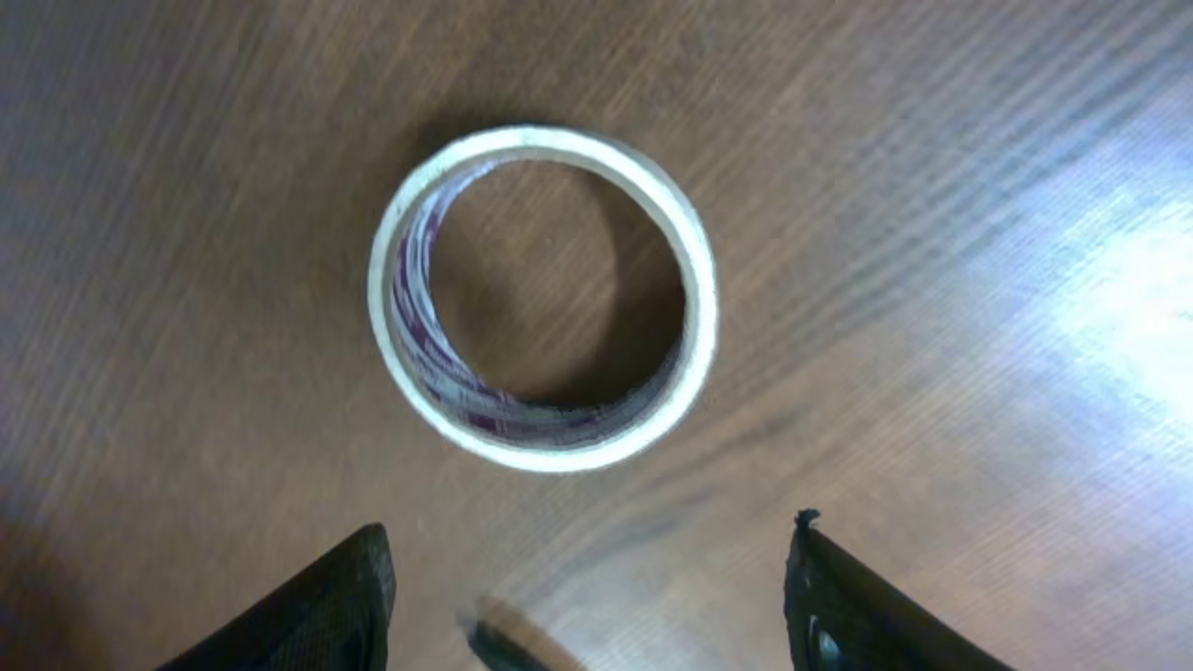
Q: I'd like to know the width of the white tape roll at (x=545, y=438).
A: about 91 mm
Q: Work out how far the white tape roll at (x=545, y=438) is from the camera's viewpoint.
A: about 172 mm
